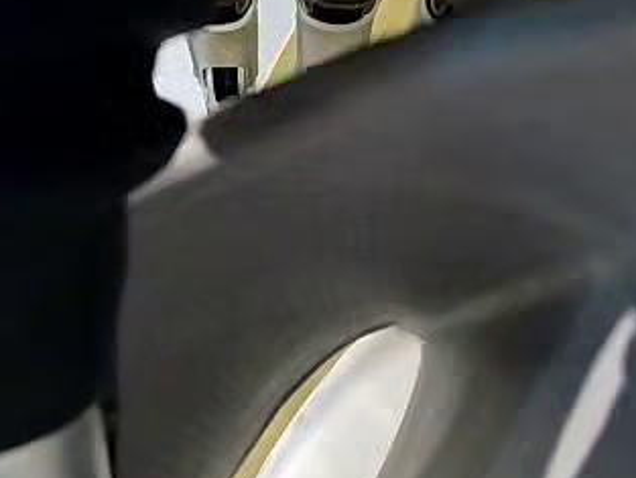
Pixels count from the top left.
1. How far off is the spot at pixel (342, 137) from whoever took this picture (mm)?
The spot at pixel (342, 137) sits about 98 mm away.
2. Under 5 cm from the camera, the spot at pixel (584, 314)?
Nope
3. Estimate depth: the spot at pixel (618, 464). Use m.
Maybe 0.12 m.
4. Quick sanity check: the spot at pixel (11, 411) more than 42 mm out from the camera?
Yep
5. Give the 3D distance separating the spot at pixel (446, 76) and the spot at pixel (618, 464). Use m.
That's roughly 0.08 m.
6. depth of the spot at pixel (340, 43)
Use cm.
Somewhere near 11 cm.
